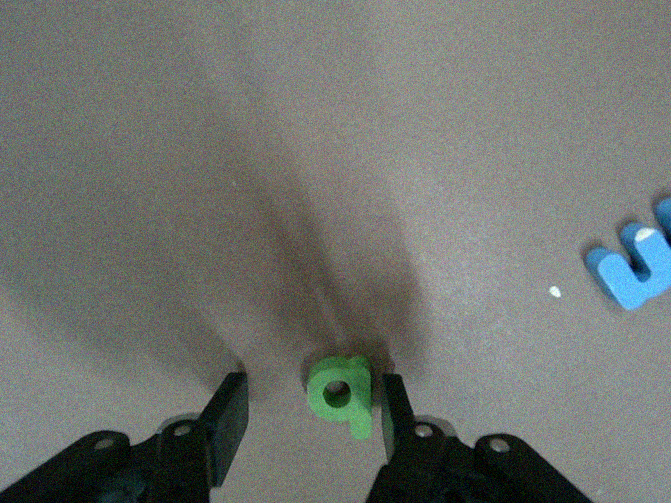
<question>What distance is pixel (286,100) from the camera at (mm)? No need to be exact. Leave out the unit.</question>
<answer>127</answer>
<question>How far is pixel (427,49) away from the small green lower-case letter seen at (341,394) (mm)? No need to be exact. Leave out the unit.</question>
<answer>123</answer>
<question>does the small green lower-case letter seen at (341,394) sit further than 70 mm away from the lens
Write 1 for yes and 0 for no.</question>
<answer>1</answer>
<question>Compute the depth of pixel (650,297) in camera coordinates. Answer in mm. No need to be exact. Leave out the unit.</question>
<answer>148</answer>
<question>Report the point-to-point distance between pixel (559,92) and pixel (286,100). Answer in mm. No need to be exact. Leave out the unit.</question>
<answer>86</answer>
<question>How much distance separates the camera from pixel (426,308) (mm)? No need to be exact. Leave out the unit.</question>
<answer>148</answer>
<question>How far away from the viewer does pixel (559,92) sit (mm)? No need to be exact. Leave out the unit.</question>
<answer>128</answer>
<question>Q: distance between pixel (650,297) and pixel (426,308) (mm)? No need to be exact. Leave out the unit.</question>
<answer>83</answer>
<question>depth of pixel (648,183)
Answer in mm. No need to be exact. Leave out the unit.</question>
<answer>136</answer>
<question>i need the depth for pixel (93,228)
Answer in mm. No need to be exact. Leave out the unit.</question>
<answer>138</answer>
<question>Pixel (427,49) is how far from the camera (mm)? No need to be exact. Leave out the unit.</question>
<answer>124</answer>
